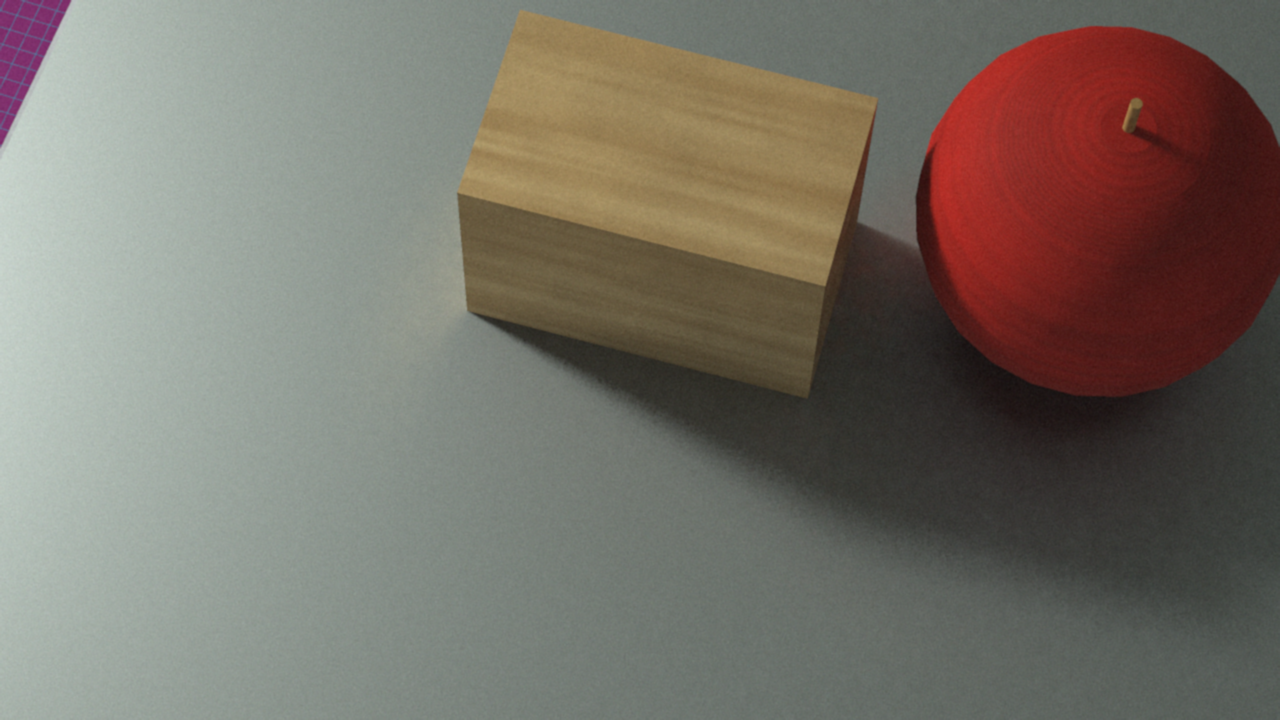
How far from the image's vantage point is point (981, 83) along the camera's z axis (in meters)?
0.659

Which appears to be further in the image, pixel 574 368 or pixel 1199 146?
pixel 574 368

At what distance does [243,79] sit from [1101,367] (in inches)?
8.52

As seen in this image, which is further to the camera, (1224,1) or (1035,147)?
(1224,1)

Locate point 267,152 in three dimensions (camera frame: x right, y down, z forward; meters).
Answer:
(-0.087, -0.048, 0.717)

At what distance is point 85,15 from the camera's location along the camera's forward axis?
731mm

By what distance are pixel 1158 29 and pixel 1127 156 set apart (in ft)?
0.357

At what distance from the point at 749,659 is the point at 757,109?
11.9 cm

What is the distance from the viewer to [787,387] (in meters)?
0.690

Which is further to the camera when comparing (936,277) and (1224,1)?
(1224,1)

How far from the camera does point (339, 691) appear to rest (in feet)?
2.170

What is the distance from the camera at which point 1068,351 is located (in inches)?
25.48

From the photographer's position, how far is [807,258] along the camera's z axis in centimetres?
64.3

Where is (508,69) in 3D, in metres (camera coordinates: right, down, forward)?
(-0.028, -0.062, 0.661)

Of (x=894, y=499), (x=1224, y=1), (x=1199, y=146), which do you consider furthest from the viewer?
(x=1224, y=1)

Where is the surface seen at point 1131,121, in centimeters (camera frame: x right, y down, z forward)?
(10.1, -4.9, 63.2)

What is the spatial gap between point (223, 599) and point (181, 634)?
0.039 feet

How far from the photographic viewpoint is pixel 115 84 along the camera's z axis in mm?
724

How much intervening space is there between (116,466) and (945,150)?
7.71 inches

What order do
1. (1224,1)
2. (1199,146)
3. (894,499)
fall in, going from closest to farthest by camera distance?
(1199,146), (894,499), (1224,1)

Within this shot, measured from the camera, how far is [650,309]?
2.208ft

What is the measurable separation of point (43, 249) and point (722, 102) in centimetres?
16.4

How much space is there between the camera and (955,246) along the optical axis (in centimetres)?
65.1
